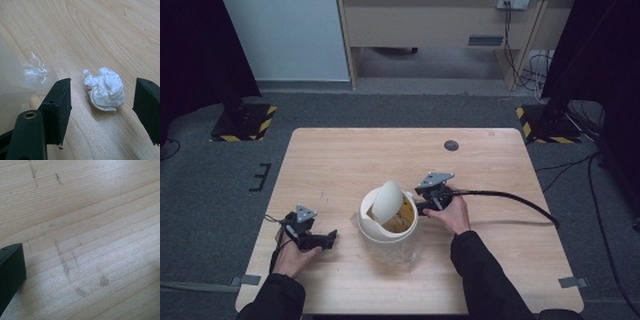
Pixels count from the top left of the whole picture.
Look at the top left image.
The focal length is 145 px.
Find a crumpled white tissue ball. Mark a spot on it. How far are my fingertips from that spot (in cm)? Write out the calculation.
Where the fingertips would meet: pixel (102, 88), depth ≈ 11.2 cm
Crumpled white tissue ball: pixel (104, 89), depth ≈ 11.8 cm
Forward = object depth - fingertip depth = 11.8 - 11.2 = 0.6 cm
Right of the fingertips ≈ 0.3 cm
Down from the fingertips ≈ 0.1 cm
Total distance = √(forward² + right² + down²) = √(0.6² + 0.3² + 0.1²) = 0.7 cm
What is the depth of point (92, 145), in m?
0.116
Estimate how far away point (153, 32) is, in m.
0.194
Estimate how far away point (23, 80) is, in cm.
14.9
